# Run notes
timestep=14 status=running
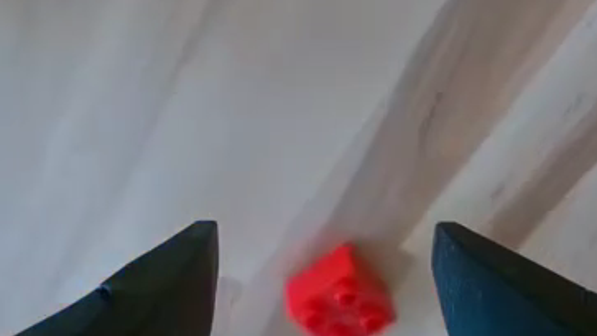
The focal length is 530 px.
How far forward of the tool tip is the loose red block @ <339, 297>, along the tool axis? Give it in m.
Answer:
about 0.074 metres
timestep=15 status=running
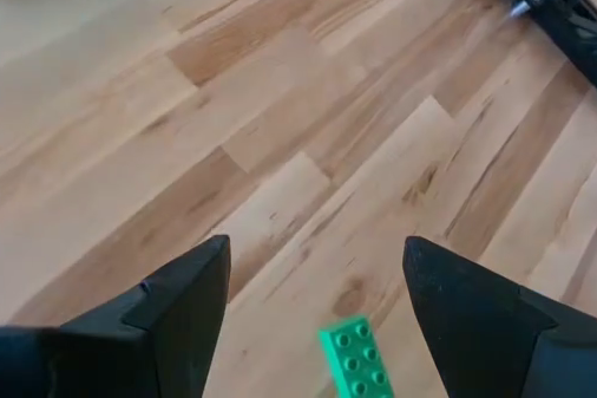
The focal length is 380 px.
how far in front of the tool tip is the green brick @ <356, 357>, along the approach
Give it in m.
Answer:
about 0.106 metres
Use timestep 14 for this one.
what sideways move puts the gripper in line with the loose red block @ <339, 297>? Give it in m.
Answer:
right: 0.010 metres
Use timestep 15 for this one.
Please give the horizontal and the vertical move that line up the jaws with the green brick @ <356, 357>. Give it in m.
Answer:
right: 0.035 metres and down: 0.138 metres
